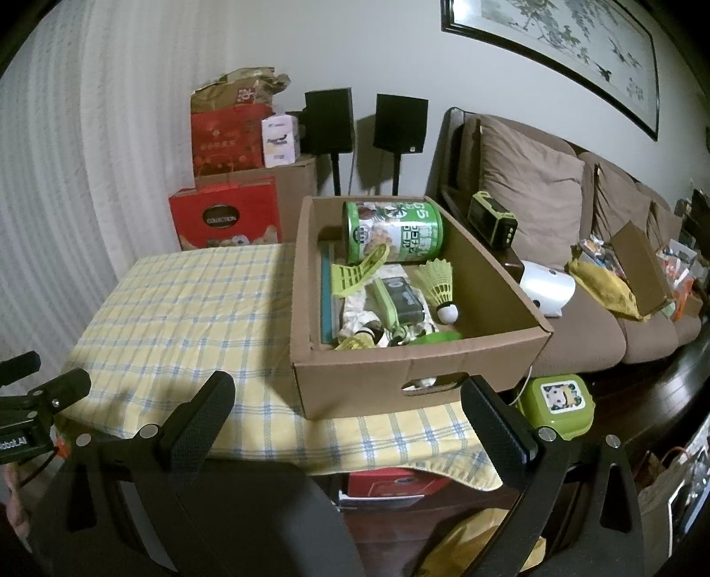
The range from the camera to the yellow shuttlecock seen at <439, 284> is 345 mm.
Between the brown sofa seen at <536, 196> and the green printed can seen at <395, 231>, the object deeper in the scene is the brown sofa.
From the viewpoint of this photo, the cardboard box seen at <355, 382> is 200 mm away.
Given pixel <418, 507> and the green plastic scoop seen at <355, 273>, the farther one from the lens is pixel <418, 507>.
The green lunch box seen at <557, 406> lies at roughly 518 mm from the camera.
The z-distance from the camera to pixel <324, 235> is 507 mm.
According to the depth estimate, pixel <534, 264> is 625 mm from the camera.
